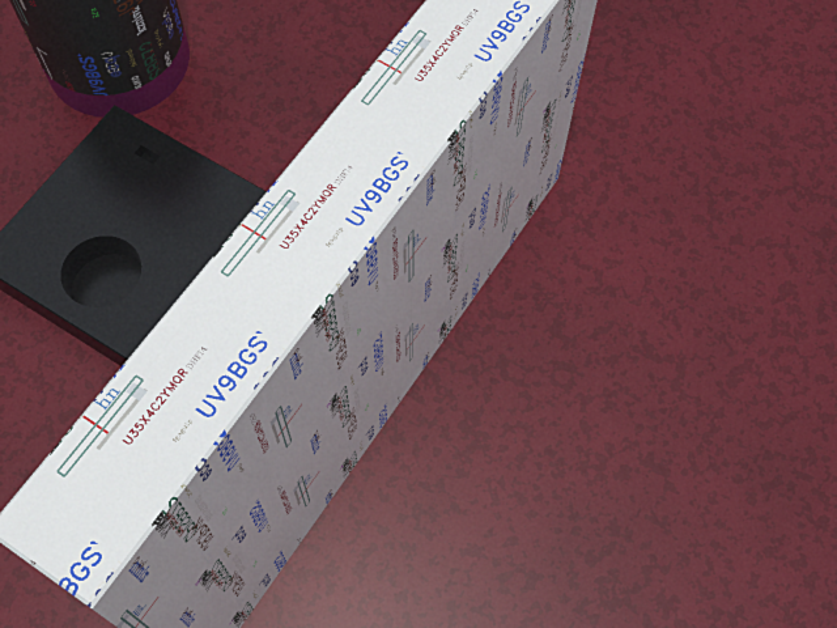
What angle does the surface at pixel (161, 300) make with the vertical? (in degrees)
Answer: 90
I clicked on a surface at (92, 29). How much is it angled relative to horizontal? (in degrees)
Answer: 90
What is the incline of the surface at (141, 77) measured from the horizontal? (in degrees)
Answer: 90
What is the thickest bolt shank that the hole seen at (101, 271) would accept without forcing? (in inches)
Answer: 1.1
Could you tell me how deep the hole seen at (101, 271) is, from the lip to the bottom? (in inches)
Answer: 0.6
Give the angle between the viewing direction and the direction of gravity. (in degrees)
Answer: 25
